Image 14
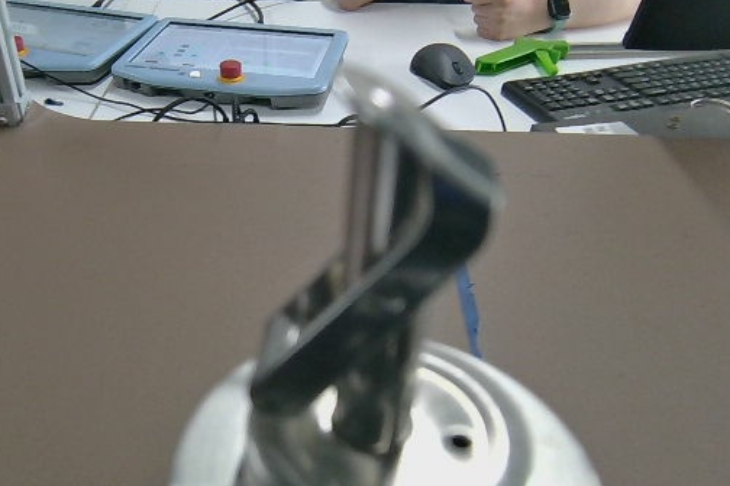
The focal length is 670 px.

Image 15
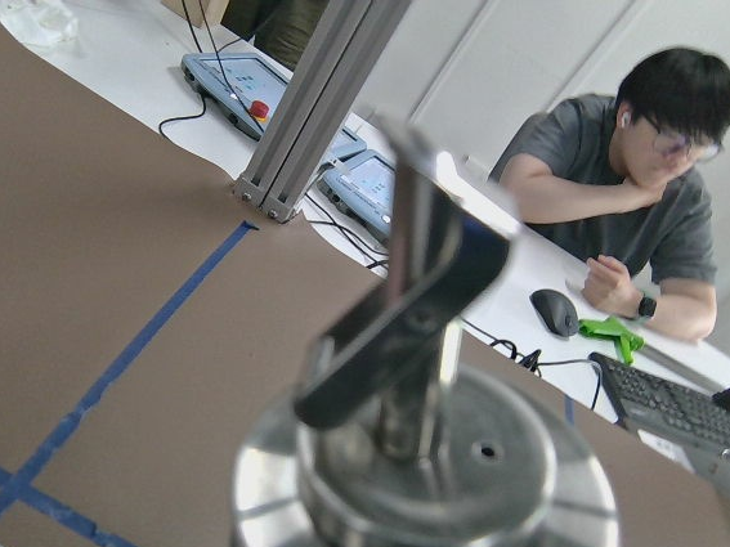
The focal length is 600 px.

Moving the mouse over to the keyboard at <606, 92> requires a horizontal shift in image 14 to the right.
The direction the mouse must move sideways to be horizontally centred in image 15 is left.
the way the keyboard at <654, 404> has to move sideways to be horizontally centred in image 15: left.
